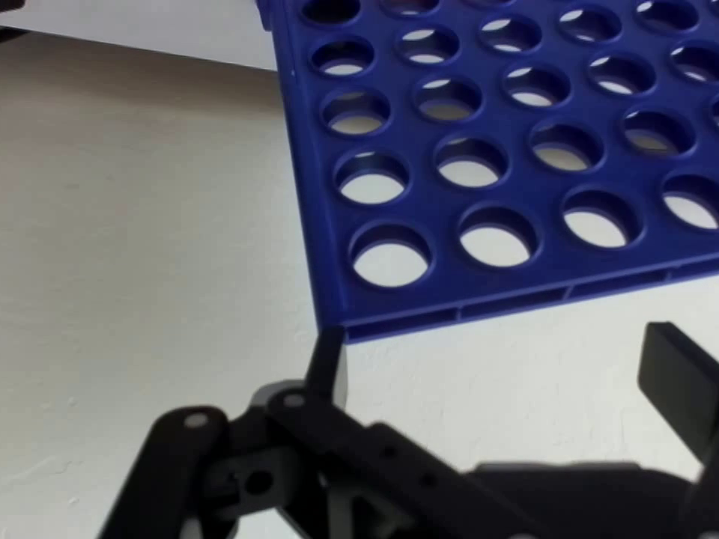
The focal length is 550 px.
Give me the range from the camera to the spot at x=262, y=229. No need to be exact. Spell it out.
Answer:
three hundred forty-eight millimetres
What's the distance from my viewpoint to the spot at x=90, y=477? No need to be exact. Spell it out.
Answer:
two hundred forty-nine millimetres
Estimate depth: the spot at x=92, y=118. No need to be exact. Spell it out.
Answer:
three hundred fifty-two millimetres
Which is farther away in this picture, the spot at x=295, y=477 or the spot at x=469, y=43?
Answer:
the spot at x=469, y=43
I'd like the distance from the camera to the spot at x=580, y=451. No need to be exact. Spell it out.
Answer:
three hundred forty-nine millimetres
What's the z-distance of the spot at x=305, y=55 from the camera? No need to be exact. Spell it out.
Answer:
two hundred four millimetres
